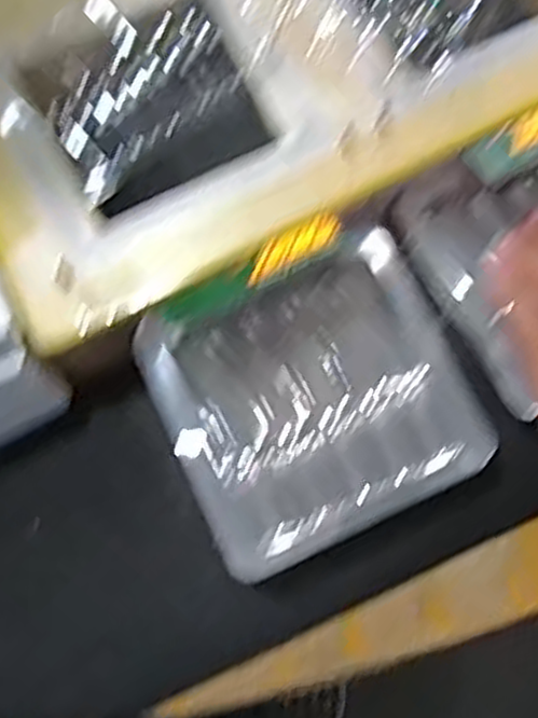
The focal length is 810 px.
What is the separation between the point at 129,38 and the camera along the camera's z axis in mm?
350

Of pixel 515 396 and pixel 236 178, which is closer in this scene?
pixel 515 396

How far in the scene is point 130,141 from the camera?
0.338 m

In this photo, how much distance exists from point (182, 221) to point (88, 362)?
69 millimetres

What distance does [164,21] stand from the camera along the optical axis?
13.80 inches

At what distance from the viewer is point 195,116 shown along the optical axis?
0.338 meters

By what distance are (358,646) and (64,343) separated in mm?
157

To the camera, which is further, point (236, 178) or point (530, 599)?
point (236, 178)

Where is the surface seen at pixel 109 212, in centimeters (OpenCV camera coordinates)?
(-5.9, -5.6, 32.7)

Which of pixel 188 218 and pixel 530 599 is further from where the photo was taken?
pixel 188 218

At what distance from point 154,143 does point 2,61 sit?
0.071 meters

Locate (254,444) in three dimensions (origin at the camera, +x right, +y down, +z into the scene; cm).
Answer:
(-0.4, 3.3, 30.8)

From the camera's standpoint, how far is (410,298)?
0.310 metres

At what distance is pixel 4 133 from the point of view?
0.341m

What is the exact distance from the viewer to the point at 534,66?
319 millimetres

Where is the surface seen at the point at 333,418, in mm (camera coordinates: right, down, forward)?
(26, 23, 309)

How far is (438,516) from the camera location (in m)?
0.312

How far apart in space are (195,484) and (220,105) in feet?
0.505

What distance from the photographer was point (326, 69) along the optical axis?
1.089 feet

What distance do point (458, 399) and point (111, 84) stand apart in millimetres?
191

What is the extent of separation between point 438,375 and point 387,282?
4.2cm
